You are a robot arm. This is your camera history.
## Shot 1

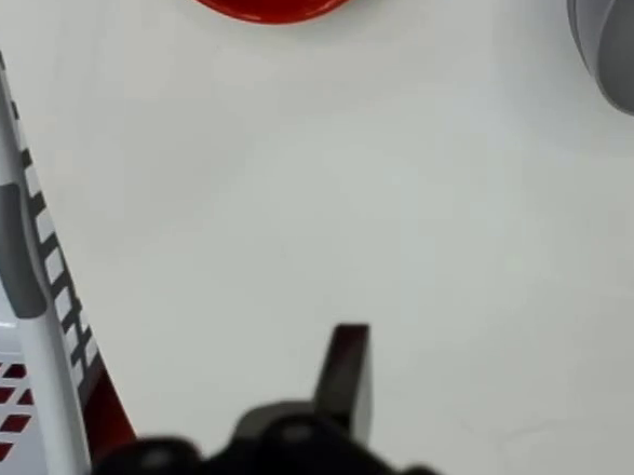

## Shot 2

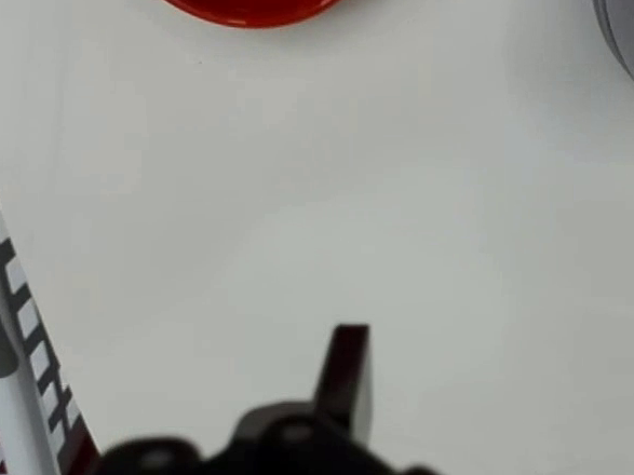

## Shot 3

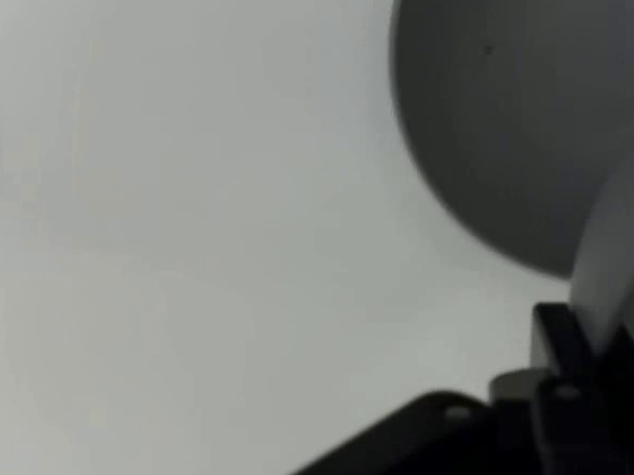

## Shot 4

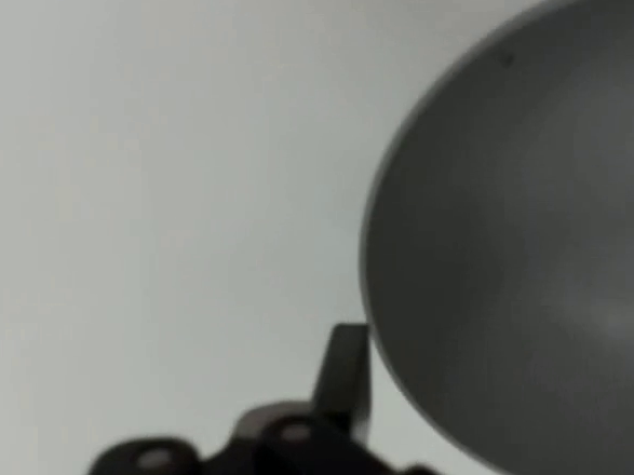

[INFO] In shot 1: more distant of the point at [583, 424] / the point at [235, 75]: The point at [583, 424].
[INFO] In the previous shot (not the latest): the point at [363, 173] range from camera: 14.6 in.
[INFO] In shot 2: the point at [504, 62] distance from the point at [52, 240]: 13.4 in.
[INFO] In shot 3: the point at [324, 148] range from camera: 14.5 in.
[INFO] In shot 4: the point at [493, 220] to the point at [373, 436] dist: 5.5 in.
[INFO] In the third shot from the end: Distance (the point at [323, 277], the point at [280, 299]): 1.5 in.
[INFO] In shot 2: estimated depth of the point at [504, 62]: 19.6 in.
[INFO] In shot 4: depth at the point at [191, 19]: 10.9 in.
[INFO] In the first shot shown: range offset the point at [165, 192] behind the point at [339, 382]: 20.4 in.
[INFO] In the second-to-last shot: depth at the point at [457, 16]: 12.9 in.
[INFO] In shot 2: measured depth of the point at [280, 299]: 23.6 in.
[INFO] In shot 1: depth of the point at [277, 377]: 28.8 in.
